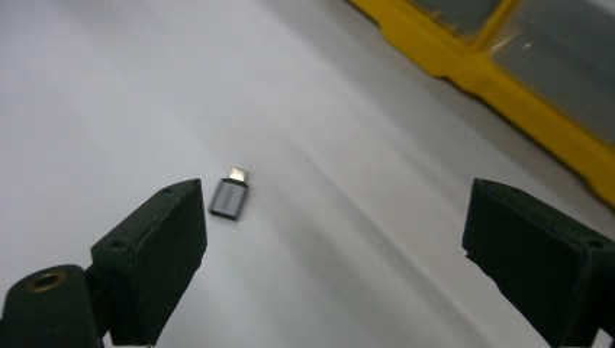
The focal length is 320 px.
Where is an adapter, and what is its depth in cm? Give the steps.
Location: (228, 196)
Opposite edges: (216, 188), (245, 198)
Span in the image = √((245 − 216)² + (198 − 188)²) = 31 px
Real span ≈ 1.5 cm
Distance = focal length × real span / span in the image = 320 × 1.5 / 31 = 15.5 cm
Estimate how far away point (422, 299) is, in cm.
14.5
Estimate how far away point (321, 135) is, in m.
0.184
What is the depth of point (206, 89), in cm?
19.0
